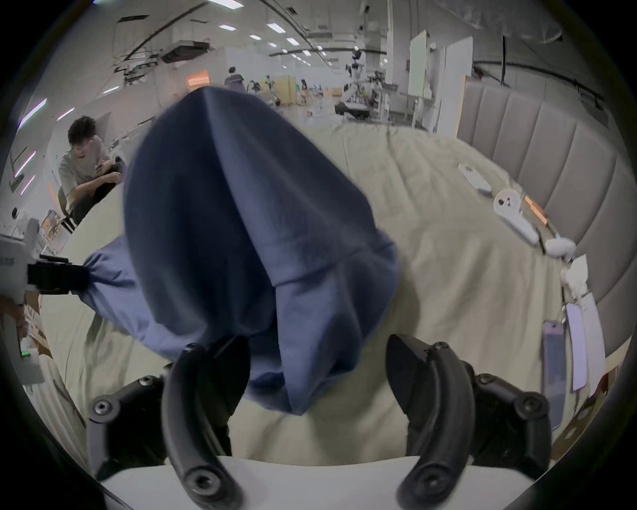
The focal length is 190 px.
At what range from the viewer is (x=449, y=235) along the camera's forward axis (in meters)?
0.227

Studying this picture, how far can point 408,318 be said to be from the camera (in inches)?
6.25

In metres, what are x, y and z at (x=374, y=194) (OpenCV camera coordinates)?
(0.093, -0.102, 0.296)

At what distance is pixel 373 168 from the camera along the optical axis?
0.364 m

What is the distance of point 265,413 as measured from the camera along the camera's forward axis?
4.31 inches

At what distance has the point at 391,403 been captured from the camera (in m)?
0.111

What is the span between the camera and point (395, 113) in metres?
3.714

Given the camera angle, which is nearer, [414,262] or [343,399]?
[343,399]

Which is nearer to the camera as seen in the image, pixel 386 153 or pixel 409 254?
pixel 409 254

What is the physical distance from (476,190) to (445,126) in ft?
9.328

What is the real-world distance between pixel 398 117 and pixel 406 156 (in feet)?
15.291

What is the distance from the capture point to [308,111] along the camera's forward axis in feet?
12.733

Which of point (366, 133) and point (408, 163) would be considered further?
point (366, 133)

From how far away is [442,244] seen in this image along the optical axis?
216mm

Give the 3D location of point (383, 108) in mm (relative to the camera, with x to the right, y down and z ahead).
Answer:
(1514, -3435, 3375)

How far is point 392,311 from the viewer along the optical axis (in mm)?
164

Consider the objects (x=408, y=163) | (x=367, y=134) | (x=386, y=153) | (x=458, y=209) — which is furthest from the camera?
(x=367, y=134)

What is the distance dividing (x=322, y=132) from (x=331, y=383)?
71.1cm

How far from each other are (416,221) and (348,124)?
68.8 cm

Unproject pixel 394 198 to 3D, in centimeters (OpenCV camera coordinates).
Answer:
(12.5, -9.5, 28.7)

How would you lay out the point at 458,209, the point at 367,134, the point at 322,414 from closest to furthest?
the point at 322,414 → the point at 458,209 → the point at 367,134

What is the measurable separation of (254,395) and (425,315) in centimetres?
16.5

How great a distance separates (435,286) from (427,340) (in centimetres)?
6.3
